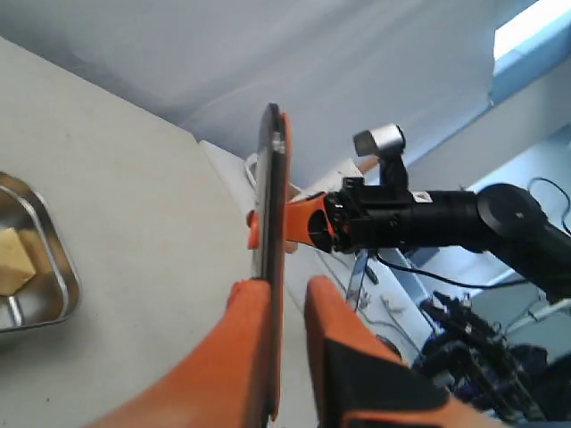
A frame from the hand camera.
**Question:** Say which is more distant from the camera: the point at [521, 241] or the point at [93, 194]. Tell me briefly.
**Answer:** The point at [93, 194].

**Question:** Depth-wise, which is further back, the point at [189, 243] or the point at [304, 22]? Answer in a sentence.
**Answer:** It would be the point at [304, 22].

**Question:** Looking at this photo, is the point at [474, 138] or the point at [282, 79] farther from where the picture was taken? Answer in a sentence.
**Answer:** I'd go with the point at [474, 138].

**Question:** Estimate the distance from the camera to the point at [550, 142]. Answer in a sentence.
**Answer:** I'd say 2888 mm.

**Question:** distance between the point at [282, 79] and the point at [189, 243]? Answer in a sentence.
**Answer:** They're about 536 mm apart.

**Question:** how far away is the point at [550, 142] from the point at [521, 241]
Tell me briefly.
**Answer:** Roughly 2905 mm in a straight line.

